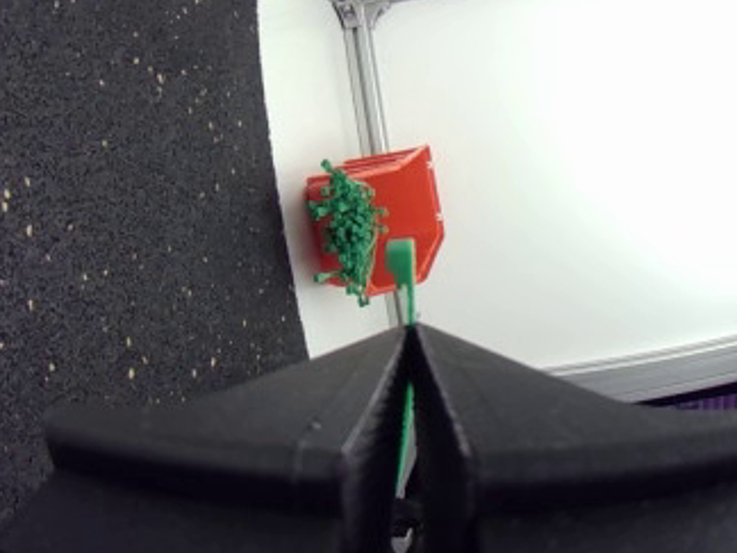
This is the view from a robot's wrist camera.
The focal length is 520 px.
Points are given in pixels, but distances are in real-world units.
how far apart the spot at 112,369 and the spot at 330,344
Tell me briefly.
It's about 37.2 cm.
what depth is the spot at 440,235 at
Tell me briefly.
75.3 cm.
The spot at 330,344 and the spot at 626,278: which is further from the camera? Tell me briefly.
I'd go with the spot at 626,278.
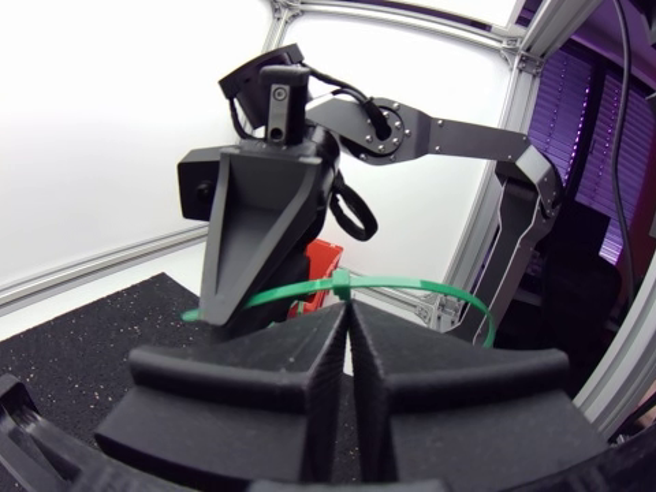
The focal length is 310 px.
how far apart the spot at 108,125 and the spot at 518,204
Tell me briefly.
It's about 72.6 cm.
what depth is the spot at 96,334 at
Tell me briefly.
39.9 cm.
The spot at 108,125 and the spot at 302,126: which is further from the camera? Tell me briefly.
I'd go with the spot at 108,125.
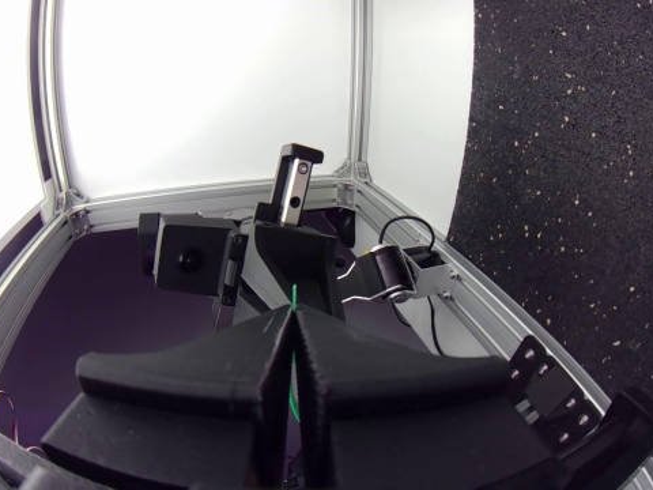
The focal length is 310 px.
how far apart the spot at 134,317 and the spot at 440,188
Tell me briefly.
It's about 176.0 cm.
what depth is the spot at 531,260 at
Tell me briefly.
33.1 cm.
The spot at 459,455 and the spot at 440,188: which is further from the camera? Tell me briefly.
I'd go with the spot at 440,188.
